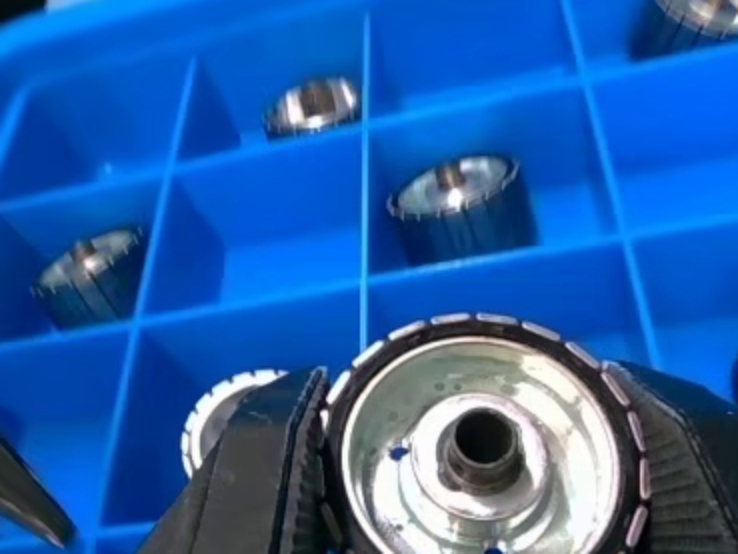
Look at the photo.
<question>Can you tell how far point (669,271) is from the camera? Answer in millimetres. No need to be exact. Just the number.</question>
<answer>165</answer>
<question>How far is point (23,359) to point (693,241)? Answer in millimetres. No need to be exact. Just the number.</question>
<answer>154</answer>
<question>How far off is point (217,247) from whoever took this picture? Answer in millimetres. No need to be exact. Just the number.</question>
<answer>221</answer>
